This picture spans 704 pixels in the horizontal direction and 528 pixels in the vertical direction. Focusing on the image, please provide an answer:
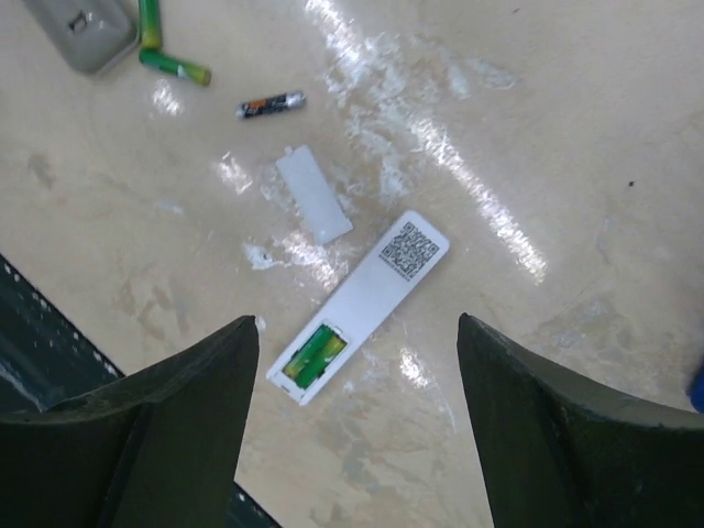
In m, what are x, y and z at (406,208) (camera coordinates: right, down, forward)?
(0.029, -0.040, 0.280)

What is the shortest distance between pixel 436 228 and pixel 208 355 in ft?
0.666

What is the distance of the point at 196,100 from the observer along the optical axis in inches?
10.81

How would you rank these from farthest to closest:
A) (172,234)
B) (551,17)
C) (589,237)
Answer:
(172,234)
(589,237)
(551,17)

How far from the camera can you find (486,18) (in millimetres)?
252

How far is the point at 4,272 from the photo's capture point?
30.8cm

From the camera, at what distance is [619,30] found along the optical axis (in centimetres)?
24.8

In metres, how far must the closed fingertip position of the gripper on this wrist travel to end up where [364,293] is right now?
0.123

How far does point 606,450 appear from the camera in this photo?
0.058 meters

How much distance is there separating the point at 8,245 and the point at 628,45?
16.83 inches

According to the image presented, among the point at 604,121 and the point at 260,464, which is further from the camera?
the point at 260,464

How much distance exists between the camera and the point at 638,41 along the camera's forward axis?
0.816ft

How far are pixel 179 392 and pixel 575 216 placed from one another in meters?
0.261

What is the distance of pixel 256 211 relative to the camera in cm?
28.7

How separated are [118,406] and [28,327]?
1.048 ft

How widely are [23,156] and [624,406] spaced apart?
1.196ft

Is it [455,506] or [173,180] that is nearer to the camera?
[173,180]

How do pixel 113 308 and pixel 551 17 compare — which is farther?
pixel 113 308

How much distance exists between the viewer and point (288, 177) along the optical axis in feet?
0.919

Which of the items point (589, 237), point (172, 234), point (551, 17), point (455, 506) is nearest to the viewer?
point (551, 17)

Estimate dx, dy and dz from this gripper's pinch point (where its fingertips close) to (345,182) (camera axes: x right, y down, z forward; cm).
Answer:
(-0.8, -7.5, 12.9)

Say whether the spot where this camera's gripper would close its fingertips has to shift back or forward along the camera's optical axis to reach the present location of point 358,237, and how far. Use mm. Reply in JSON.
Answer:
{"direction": "forward", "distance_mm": 136}

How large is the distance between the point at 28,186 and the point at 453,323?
30.7cm

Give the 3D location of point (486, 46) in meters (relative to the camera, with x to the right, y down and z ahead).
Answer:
(0.075, -0.133, 0.256)

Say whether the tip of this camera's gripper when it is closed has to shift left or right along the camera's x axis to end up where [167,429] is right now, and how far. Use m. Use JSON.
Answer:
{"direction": "left", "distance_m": 0.034}

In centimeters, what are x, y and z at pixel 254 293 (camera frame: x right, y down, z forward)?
(-7.3, 1.5, 30.0)

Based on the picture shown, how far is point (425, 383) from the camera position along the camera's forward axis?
30.4cm
